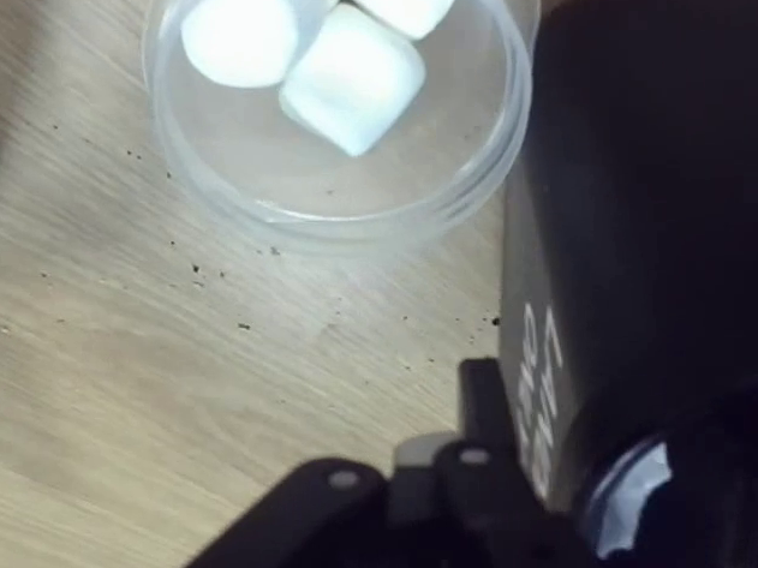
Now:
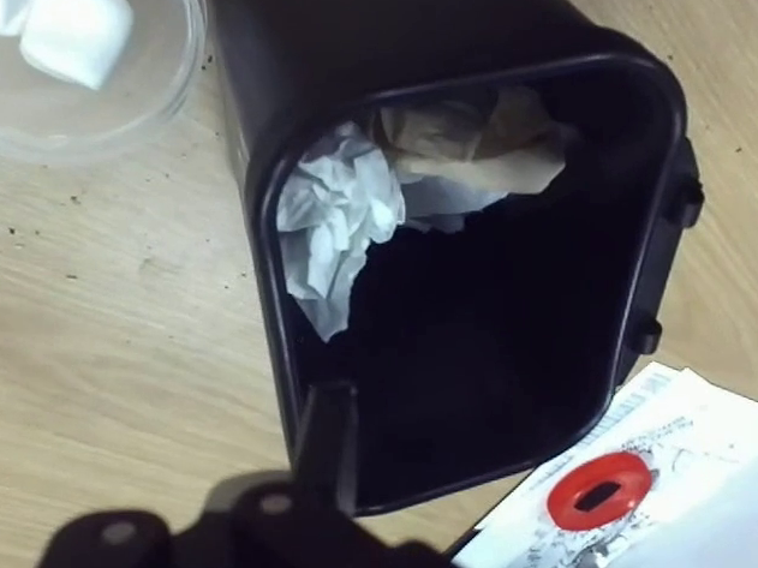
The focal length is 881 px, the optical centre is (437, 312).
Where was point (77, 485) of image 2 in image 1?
[182, 524]
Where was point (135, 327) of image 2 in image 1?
[295, 388]
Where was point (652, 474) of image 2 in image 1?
out of view
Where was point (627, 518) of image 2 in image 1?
out of view
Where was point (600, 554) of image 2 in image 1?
out of view
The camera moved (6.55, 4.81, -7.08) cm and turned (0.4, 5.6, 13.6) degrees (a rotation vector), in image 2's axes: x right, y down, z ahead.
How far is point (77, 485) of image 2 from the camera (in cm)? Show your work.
Match in image 1: (182, 524)
Lens distortion: small
With the camera's turn undone = (182, 524) rotated by (-0.4, -5.6, -13.6) degrees = (146, 603)
Shift in y = 603 − 485 = 118 px
Pixels from centre = 603 − 312 = 291 px
Depth = (focal length × move down − pixels from centre × move ahead) ÷ shift = (881 × 4.81 − 291 × (-7.08)) ÷ 118 = (4237.61 − (-2060.28)) ÷ 118 = 6297.89 ÷ 118 = 53.4 cm
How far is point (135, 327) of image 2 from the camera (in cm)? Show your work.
Match in image 1: (295, 388)
Lens distortion: small
With the camera's turn undone = (295, 388) rotated by (-0.4, -5.6, -13.6) degrees = (229, 438)
Shift in y = 438 − 327 = 111 px
Pixels from centre = 438 − 312 = 126 px
Depth = (focal length × move down − pixels from centre × move ahead) ÷ shift = (881 × 4.81 − 126 × (-7.08)) ÷ 111 = (4237.61 − (-892.08)) ÷ 111 = 5129.69 ÷ 111 = 46.2 cm
